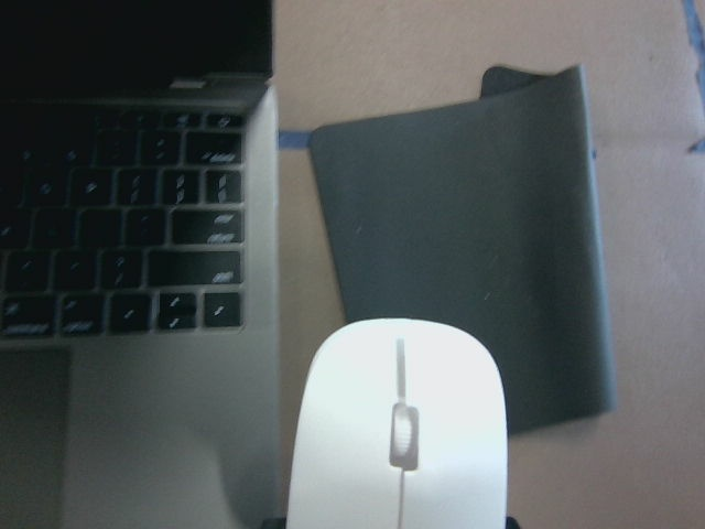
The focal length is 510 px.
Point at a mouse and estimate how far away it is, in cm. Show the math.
Pixel: (400, 445)
Edges: (297, 423), (505, 423)
Size in pixels = 505 - 297 = 208 px
Real size ~ 5.2 cm
Depth = focal length * real size / size in pixels = 510 * 5.2 / 208 = 12.8 cm
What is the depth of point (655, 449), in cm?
25.0
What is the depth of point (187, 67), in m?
0.233
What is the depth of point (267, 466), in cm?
21.9
